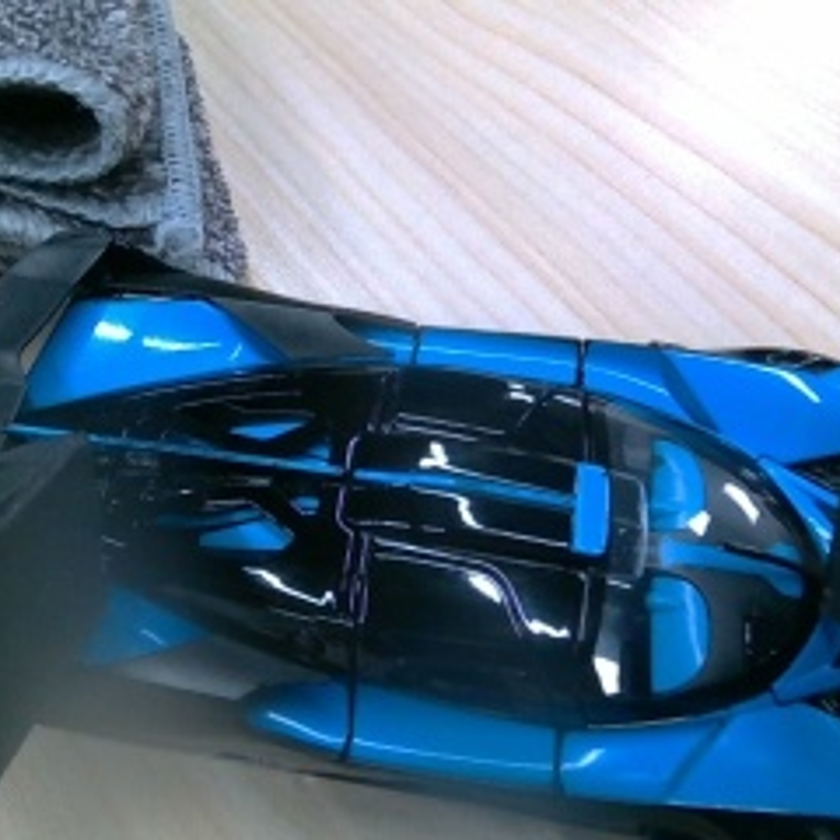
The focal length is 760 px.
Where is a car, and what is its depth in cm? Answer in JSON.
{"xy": [470, 533], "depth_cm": 8.9}
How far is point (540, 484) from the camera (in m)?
0.091
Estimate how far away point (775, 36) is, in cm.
18.3
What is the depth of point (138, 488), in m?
0.099
